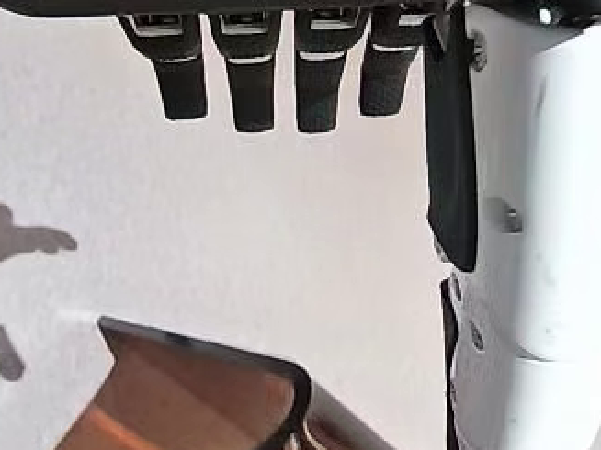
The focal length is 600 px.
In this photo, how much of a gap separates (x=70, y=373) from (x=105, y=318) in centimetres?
5.9

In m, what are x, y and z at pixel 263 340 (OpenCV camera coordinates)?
(-0.047, 0.142, 0.746)

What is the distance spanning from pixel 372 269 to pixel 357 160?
17.0cm

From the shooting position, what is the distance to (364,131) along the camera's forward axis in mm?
950

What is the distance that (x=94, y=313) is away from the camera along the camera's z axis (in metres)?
0.610

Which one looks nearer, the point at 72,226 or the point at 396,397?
the point at 72,226

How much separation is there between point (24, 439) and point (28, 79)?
1.163 feet

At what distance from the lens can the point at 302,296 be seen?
0.800 meters

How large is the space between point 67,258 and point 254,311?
243mm

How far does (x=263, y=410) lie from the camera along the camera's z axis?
0.344m

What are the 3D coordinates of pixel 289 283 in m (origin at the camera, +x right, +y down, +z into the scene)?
(-0.016, 0.077, 0.790)

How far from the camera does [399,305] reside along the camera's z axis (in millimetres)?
923

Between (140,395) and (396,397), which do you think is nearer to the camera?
(140,395)

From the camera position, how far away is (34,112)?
60.3 cm

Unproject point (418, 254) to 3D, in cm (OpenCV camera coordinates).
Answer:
(19.1, 4.6, 97.8)

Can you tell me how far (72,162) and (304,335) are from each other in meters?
0.367

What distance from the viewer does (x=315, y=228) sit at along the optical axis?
83.9 centimetres

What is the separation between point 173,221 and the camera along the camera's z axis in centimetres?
69.1

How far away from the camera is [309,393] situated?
31.1 centimetres

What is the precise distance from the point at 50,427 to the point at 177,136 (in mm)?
343
